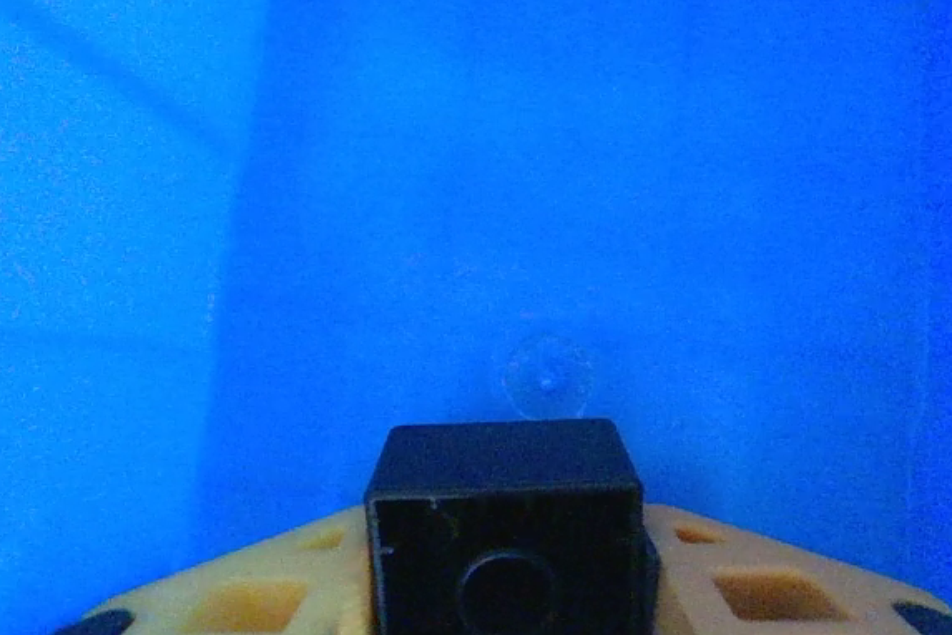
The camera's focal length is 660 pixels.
- Measure how far the black cube lego at pixel [507, 557] is from the gripper's fingertips.
1: 0.018 m 2: 0.008 m 3: 0.038 m
- 1
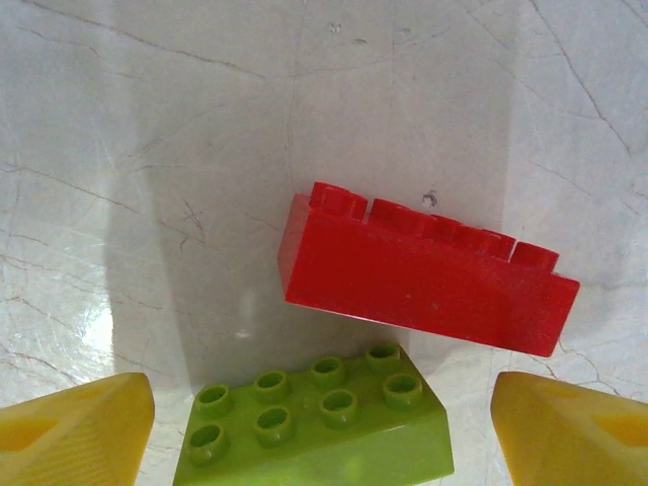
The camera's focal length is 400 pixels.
- Measure how far the red brick at pixel [425, 274] is from the gripper's fingertips.
1: 0.038 m 2: 0.008 m 3: 0.018 m 4: 0.004 m
- 1
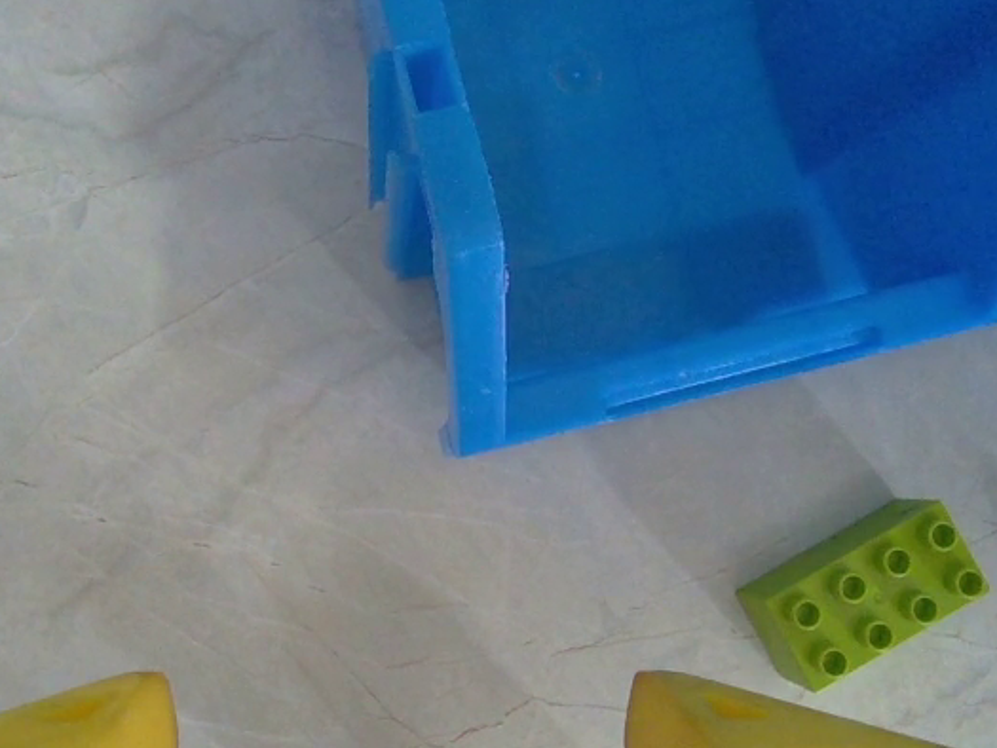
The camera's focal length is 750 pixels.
- Measure how far the green brick at pixel [865, 591] is from the gripper's fingertips.
1: 0.401 m 2: 0.087 m 3: 0.040 m 4: 0.187 m
- 4
